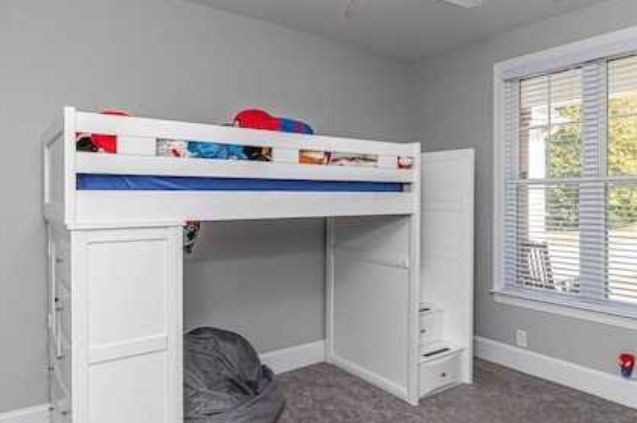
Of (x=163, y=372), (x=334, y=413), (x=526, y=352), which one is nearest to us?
(x=163, y=372)

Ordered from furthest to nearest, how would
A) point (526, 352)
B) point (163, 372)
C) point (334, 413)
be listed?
point (526, 352) > point (334, 413) > point (163, 372)

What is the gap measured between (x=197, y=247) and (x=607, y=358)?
274cm

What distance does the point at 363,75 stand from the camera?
411cm

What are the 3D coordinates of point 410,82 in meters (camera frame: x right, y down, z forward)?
(0.84, -1.15, 4.43)

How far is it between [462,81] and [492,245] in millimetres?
1354

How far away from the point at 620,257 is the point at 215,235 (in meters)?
2.61

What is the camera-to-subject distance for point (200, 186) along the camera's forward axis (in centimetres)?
227

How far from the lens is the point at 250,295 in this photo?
11.5 ft

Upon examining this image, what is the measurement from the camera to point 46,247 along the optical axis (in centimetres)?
284

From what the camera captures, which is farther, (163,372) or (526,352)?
(526,352)

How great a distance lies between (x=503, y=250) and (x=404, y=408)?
57.1 inches

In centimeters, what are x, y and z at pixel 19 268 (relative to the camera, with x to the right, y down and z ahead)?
(-159, 31, 277)

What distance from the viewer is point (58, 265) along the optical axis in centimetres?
239

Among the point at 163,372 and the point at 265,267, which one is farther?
the point at 265,267

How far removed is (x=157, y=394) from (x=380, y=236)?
1765 mm

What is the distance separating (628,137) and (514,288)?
4.30 ft

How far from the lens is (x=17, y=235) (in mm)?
2769

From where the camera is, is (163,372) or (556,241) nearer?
(163,372)

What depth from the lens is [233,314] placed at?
344 centimetres

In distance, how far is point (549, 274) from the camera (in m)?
3.37

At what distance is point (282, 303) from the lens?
367 centimetres

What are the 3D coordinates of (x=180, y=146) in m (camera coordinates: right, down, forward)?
(-0.59, -0.27, 2.20)
